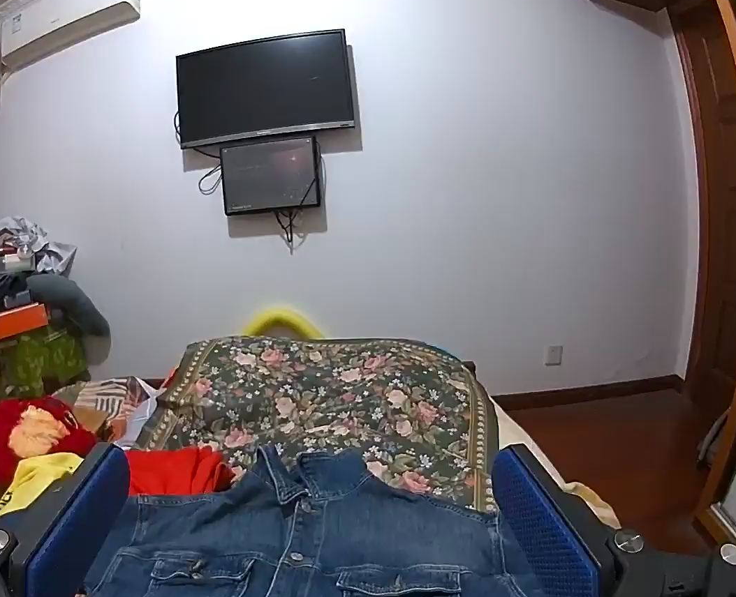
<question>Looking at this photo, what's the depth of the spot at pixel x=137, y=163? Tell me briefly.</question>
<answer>About 162 cm.</answer>
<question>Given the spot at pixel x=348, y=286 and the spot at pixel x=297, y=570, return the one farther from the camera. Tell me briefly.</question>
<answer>The spot at pixel x=348, y=286 is the more distant one.</answer>
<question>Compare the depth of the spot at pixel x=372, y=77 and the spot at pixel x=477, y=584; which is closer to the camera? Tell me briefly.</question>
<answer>The spot at pixel x=477, y=584 is closest.</answer>
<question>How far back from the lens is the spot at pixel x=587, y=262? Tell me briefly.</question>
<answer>Estimated at 178 cm.</answer>
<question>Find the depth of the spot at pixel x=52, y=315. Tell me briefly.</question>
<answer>The camera is 147 cm from the spot at pixel x=52, y=315.</answer>
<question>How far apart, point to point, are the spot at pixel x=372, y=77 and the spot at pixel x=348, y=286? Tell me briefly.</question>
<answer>Around 88 cm.</answer>
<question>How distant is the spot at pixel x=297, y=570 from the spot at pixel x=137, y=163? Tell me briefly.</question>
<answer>About 177 cm apart.</answer>
